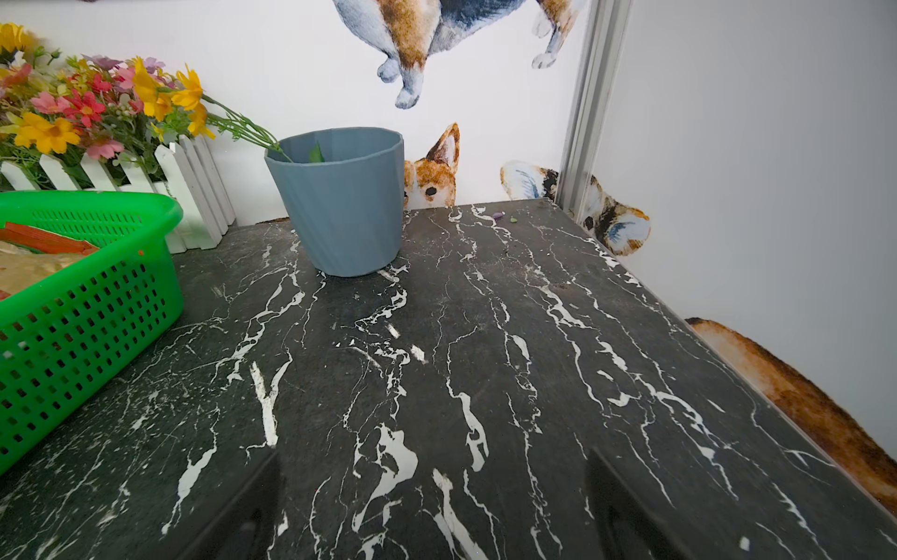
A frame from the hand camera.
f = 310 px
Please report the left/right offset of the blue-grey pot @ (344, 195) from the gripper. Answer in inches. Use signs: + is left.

3.3

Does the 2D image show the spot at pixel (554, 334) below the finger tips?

no

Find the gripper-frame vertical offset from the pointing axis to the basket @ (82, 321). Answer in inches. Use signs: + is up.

-1.3

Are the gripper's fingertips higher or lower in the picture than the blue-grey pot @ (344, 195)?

lower

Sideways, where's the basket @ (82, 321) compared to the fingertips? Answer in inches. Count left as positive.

9.8

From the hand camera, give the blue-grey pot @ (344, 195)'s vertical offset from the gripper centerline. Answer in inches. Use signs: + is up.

1.1

